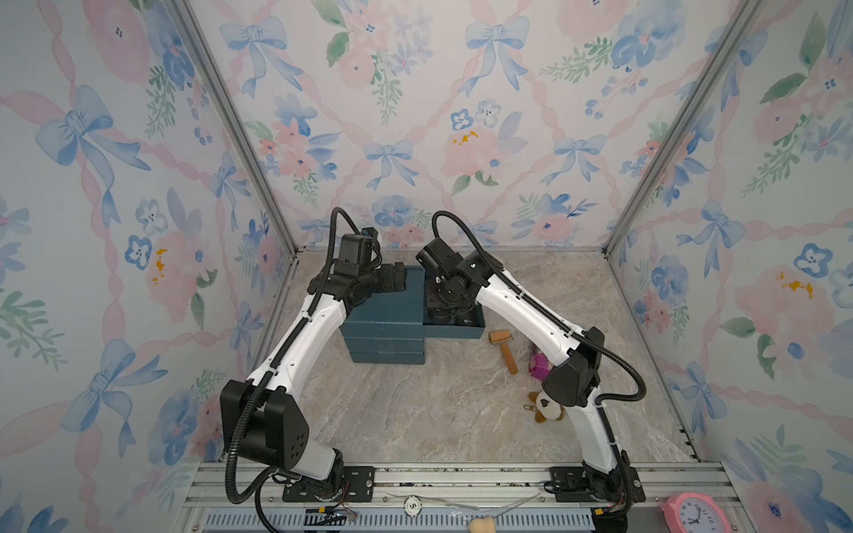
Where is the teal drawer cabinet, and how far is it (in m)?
(387, 327), 0.774 m
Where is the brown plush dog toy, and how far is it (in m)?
(546, 408), 0.844 m
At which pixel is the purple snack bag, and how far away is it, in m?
(540, 367), 0.882 m
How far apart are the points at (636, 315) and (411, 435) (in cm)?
83.9
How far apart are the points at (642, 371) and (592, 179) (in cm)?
59.8
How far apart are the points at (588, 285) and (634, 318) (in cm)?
18.1
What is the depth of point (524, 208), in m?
1.142
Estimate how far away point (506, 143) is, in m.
0.966
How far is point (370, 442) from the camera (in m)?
0.821
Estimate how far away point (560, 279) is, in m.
1.157
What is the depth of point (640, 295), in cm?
109.5
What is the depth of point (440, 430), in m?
0.838
